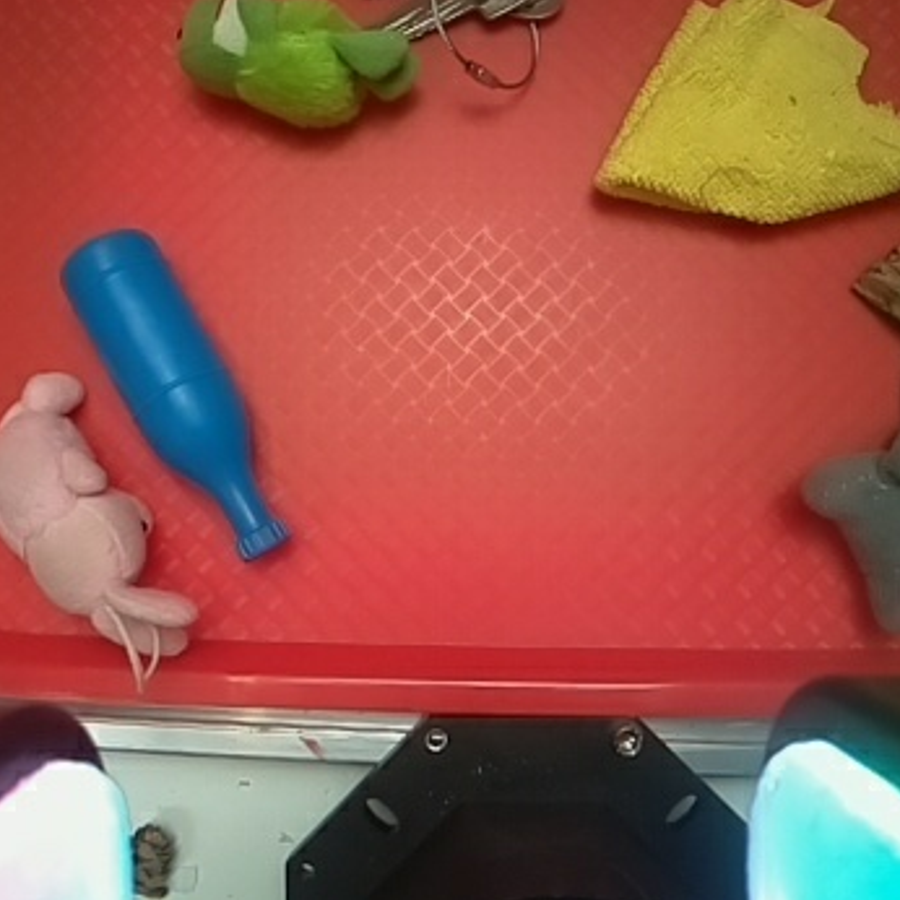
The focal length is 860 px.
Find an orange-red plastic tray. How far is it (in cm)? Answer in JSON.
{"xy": [479, 591], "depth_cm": 28.5}
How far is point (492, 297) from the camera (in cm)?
29.3
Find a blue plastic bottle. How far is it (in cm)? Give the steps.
Pixel: (167, 388)
Edge pixels: (95, 241), (269, 549)
Size in pixels = sqrt((269 - 95)^2 + (549 - 241)^2) = 354 px
Real size ≈ 11.2 cm
Depth = focal length * real size / size in pixels = 860 * 11.2 / 354 = 27.2 cm
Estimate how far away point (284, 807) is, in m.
0.280
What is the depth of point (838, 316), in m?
0.288
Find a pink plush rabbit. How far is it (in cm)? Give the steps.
Pixel: (66, 529)
Edge pixels: (10, 406), (150, 673)
Size in pixels = sqrt((150 - 10)^2 + (673 - 406)^2) = 301 px
Real size ≈ 9.8 cm
Depth = focal length * real size / size in pixels = 860 * 9.8 / 301 = 28.0 cm
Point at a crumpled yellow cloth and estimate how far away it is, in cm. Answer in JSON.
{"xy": [768, 115], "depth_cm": 27.5}
